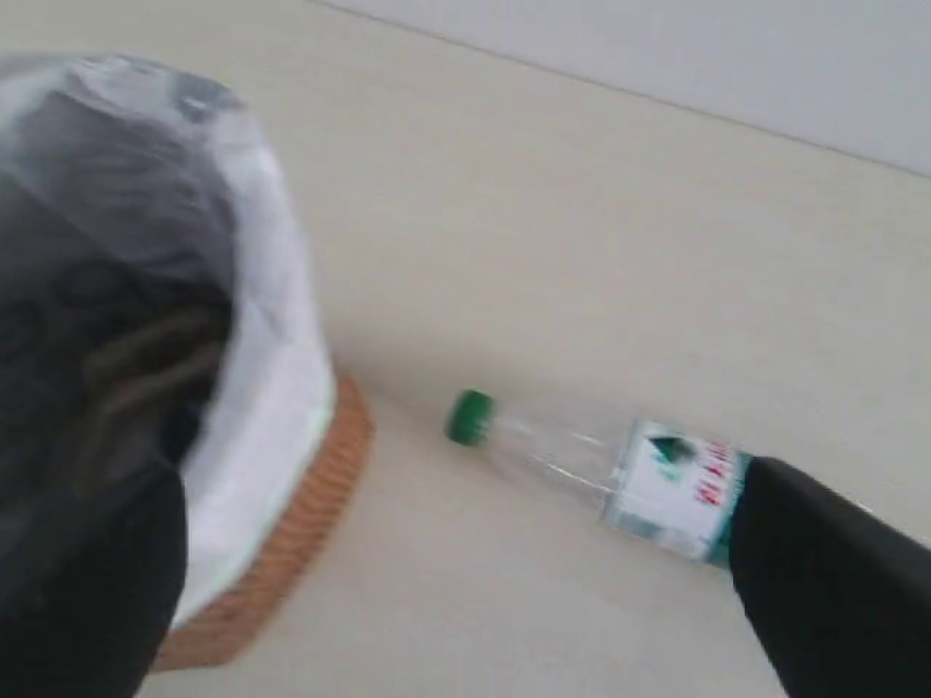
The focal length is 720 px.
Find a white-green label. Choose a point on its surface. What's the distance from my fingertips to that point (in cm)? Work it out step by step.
Where the fingertips would meet: at (459, 510), depth ≈ 12.0 cm
White-green label: at (680, 480), depth ≈ 36.7 cm
Ahead = object depth - fingertip depth = 36.7 - 12.0 = 24.7 cm
Right of the fingertips ≈ 11.1 cm
Down from the fingertips ≈ 5.0 cm
Straight-line distance = sqrt(ahead^2 + right^2 + down^2) = sqrt(24.7^2 + 11.1^2 + 5.0^2) = 27.5 cm
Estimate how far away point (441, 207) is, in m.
0.516
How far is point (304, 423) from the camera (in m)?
0.254
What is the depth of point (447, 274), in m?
0.493
